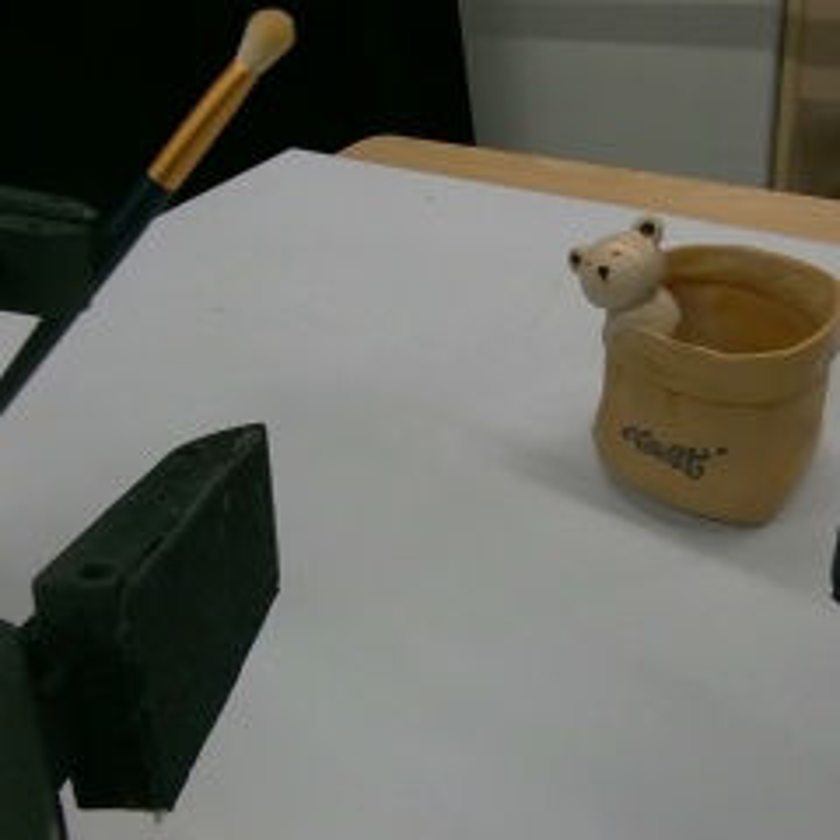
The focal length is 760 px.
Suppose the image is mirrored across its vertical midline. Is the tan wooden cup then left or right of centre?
left
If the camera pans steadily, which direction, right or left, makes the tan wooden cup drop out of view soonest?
left
